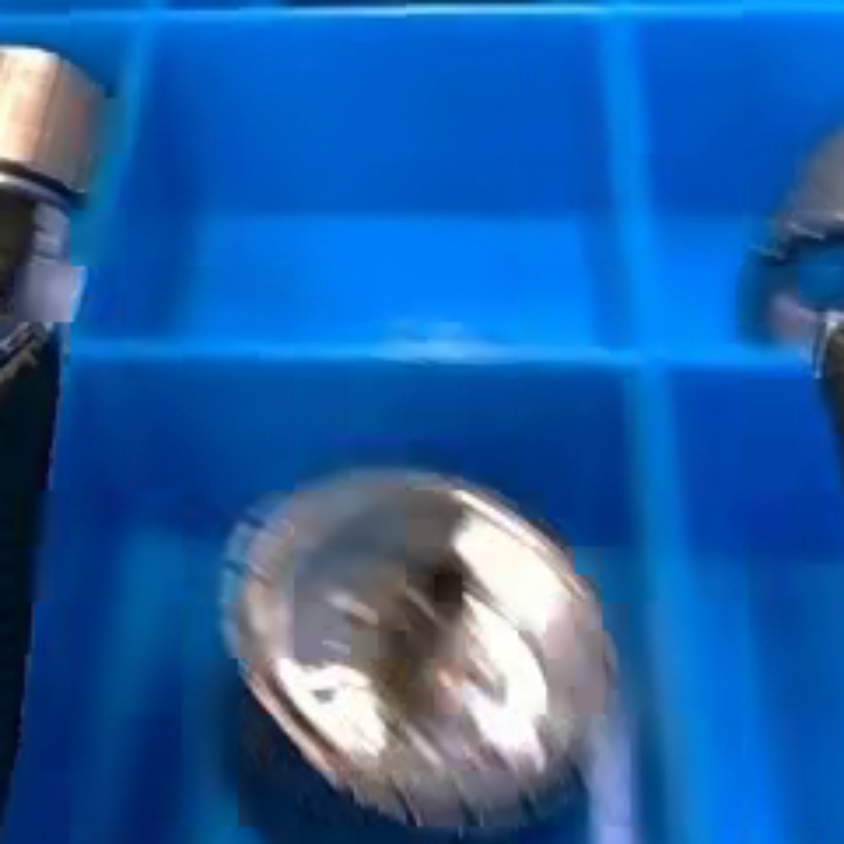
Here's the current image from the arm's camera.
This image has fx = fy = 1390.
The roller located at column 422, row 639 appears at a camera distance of 5 in.
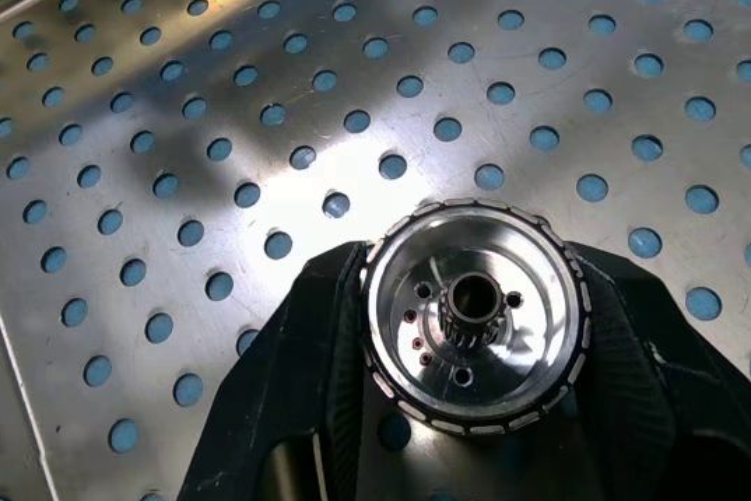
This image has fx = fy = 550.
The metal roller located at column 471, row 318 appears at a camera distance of 3 in.
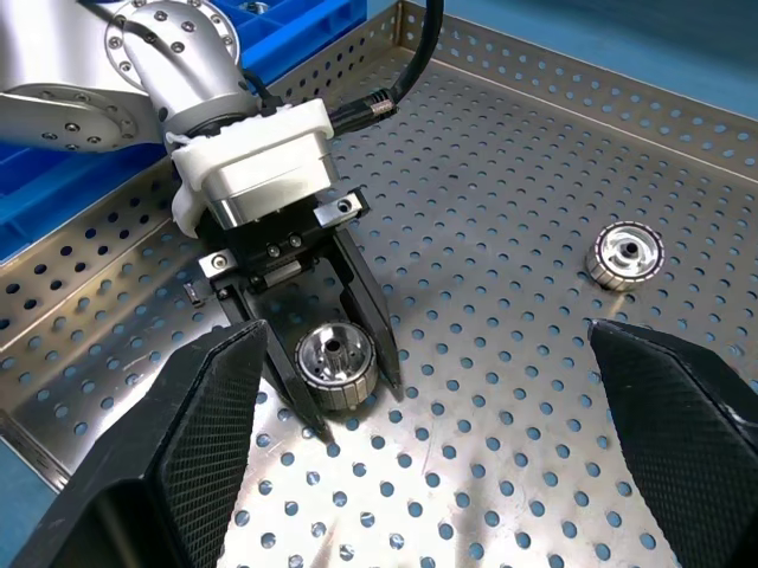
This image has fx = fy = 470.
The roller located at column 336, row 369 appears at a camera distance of 8 in.
